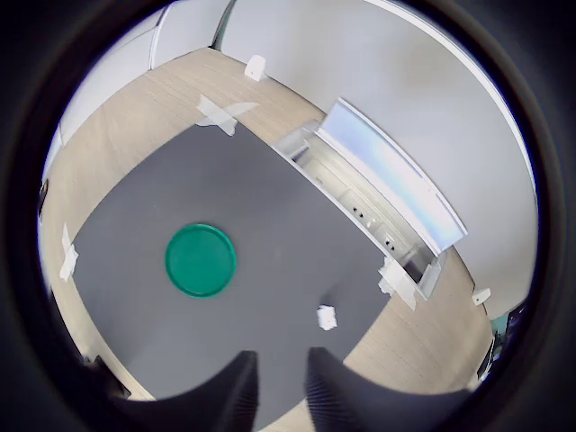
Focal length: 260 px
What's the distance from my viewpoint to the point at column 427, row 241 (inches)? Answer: roughly 14.8 in
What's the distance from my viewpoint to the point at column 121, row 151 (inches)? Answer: roughly 11.7 in
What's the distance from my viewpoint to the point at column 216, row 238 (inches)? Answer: roughly 11.3 in
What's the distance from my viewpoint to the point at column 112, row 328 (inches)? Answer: roughly 7.8 in
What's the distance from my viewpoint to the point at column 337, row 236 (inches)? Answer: roughly 13.0 in
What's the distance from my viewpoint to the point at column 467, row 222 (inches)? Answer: roughly 12.2 in
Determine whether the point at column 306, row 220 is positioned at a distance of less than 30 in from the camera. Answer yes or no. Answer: yes
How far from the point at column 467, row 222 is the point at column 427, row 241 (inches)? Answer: roughly 3.7 in
